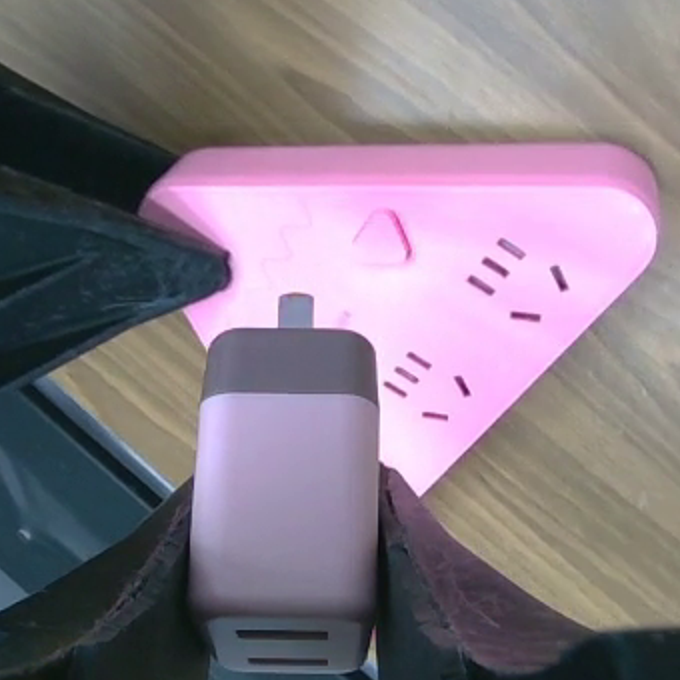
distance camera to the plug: 0.10 meters
